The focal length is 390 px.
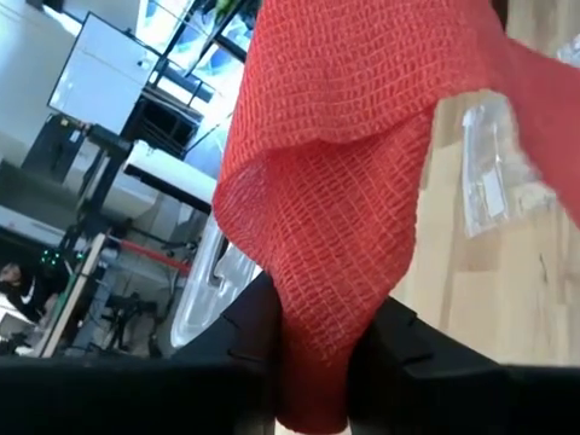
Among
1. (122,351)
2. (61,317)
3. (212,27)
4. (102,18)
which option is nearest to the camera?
(212,27)

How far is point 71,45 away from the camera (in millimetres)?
4116

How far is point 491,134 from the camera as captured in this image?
17.24 inches

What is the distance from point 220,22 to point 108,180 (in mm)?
1640

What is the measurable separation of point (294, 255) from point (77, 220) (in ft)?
11.673

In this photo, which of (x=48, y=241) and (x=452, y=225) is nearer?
(x=452, y=225)

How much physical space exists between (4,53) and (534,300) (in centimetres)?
493.4

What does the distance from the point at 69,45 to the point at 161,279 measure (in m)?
2.850

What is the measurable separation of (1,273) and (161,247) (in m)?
1.347

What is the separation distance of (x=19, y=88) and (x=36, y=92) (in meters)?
0.154

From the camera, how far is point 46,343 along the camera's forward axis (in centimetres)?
270.9

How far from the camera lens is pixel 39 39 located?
12.982ft

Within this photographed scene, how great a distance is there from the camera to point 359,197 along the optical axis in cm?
7.4

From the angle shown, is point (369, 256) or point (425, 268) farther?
point (425, 268)

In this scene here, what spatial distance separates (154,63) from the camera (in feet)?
14.450

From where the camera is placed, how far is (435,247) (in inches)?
17.06

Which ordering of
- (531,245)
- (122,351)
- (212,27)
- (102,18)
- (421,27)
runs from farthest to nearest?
(102,18) > (122,351) > (212,27) > (531,245) > (421,27)

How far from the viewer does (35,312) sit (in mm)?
3173

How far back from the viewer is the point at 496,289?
36.2 cm

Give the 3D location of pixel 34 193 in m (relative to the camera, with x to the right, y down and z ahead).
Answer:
(-2.419, -0.224, 3.505)

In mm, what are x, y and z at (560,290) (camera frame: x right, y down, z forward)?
(211, 58, 321)

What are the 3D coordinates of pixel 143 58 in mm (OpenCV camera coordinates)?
(-1676, -1812, 4339)

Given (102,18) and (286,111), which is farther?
(102,18)
